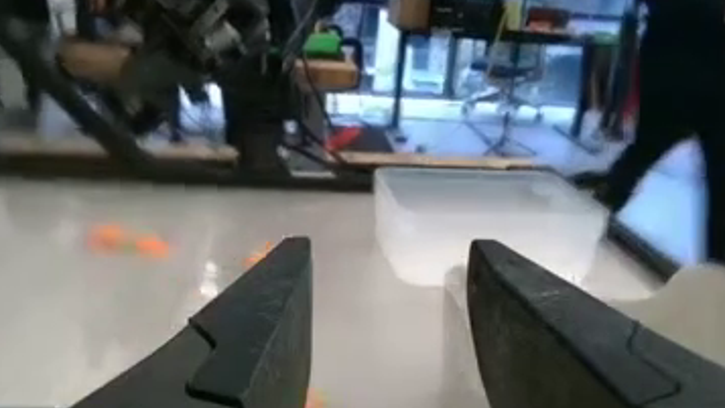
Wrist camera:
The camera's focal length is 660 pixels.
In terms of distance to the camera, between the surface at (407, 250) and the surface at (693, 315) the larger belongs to the surface at (407, 250).
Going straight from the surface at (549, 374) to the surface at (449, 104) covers 345.4cm.
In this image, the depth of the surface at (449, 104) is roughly 346.2cm.
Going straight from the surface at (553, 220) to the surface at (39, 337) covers 39.6cm.
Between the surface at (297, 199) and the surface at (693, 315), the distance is 40.1cm.
